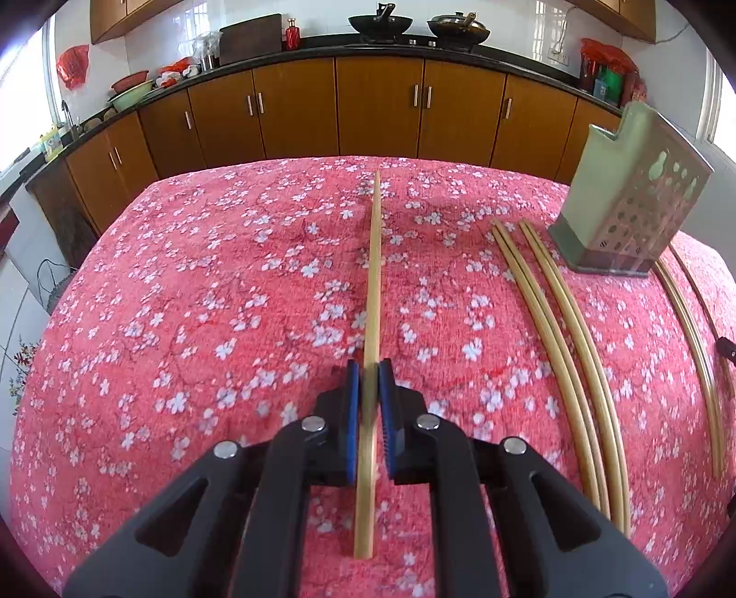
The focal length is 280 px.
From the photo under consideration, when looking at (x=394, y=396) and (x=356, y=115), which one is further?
(x=356, y=115)

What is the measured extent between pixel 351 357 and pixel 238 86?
4.540ft

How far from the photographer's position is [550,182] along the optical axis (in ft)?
0.86

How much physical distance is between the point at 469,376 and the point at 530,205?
186 mm

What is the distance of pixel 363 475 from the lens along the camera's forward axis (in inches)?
3.75

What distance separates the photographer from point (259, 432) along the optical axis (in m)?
0.11

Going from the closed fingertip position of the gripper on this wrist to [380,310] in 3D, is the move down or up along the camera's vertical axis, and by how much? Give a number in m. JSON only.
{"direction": "up", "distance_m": 0.029}

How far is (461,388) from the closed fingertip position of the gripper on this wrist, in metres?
0.05

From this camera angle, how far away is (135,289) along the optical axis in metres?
0.16

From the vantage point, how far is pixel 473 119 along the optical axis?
1.02 meters

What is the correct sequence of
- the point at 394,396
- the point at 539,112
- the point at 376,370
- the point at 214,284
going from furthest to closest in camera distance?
the point at 539,112 > the point at 214,284 > the point at 376,370 > the point at 394,396

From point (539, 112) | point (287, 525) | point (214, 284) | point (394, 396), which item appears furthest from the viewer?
point (539, 112)

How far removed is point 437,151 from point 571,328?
1277 mm

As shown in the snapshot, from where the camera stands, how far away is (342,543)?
0.259ft

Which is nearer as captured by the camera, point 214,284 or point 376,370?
point 376,370

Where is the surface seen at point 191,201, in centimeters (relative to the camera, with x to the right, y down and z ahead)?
(-17.3, -9.8, 22.7)

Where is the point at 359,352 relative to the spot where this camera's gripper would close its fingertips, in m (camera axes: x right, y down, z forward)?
(-0.003, -0.010, 0.002)

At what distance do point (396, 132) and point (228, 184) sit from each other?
1118 millimetres

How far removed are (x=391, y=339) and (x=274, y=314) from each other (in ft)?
0.21

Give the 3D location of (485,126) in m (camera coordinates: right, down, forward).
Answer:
(0.548, -0.799, 1.038)

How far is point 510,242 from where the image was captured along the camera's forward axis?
183 millimetres

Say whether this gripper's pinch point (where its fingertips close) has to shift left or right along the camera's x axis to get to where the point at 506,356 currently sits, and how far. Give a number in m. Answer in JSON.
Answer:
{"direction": "right", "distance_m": 0.072}

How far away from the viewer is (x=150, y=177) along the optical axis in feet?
3.85

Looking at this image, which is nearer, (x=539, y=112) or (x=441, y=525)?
(x=441, y=525)

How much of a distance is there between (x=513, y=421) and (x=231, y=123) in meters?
1.50

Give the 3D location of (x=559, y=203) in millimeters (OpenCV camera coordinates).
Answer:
(199, -101, 230)

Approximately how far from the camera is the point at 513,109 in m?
0.94
